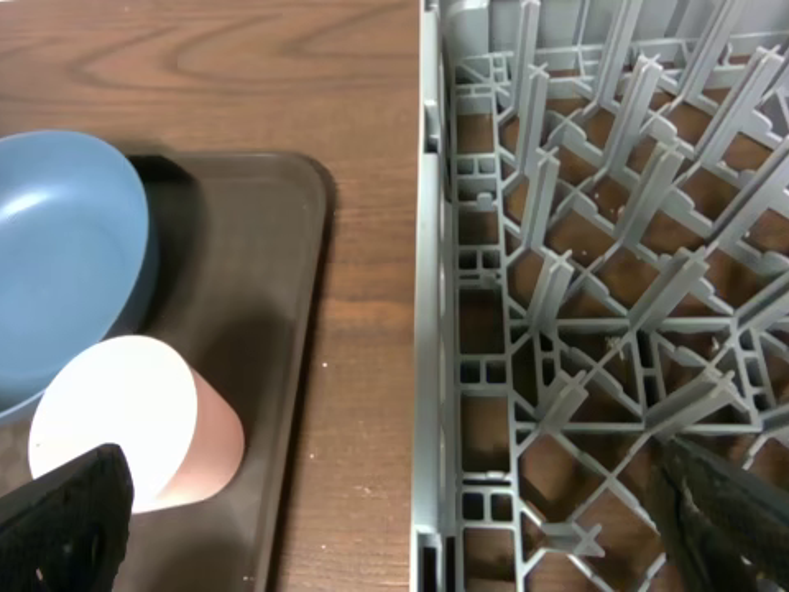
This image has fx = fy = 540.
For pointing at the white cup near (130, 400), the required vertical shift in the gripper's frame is down.
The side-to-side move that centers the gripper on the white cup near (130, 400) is 109 mm to the left.
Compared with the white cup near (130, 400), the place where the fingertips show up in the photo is lower.
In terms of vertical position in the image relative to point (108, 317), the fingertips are further down.
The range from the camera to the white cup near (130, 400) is 228 mm.
